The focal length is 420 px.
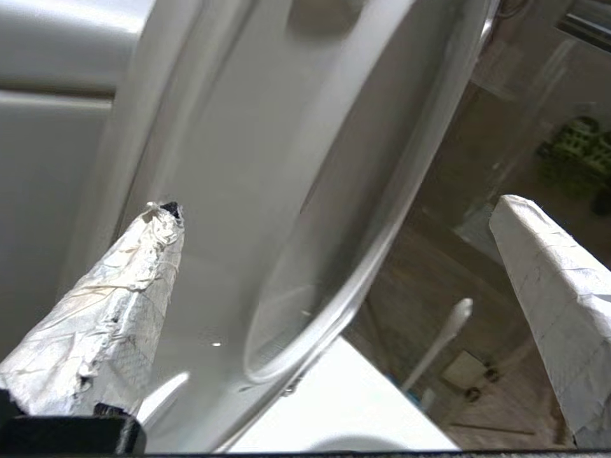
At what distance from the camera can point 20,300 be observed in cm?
18.7

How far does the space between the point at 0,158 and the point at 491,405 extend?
1256 millimetres

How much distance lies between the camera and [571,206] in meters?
1.346

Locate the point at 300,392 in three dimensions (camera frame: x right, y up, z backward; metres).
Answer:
(-0.006, -0.178, -0.443)

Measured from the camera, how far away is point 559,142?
4.356 feet

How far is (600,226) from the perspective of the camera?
130.9 centimetres

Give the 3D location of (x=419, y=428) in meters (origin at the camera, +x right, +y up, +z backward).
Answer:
(0.135, -0.237, -0.481)

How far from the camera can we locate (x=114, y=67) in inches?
6.09

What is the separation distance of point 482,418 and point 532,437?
139mm

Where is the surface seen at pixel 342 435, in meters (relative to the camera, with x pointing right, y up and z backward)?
(0.039, -0.219, -0.430)

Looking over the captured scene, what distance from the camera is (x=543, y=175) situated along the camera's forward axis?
54.27 inches

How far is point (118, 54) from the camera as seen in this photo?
0.154 m

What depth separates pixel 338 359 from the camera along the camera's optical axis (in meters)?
0.508

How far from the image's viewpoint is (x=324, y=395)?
1.492ft
